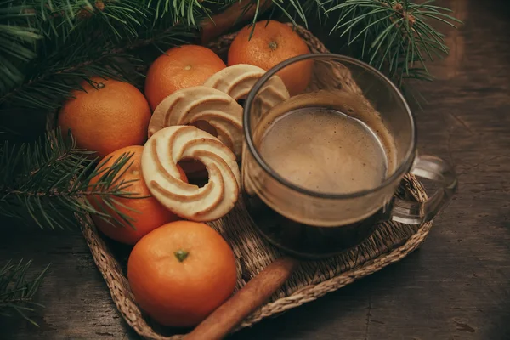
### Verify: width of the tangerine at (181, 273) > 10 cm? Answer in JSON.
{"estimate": false}

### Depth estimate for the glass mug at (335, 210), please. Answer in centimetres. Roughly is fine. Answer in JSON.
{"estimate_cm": 46}

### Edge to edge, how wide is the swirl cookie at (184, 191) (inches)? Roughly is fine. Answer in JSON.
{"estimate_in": 2}

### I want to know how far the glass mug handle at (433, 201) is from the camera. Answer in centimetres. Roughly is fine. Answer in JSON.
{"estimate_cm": 50}

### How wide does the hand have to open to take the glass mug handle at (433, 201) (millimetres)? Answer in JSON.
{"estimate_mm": 27}

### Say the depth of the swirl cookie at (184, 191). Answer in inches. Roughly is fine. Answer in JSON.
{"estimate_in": 20}

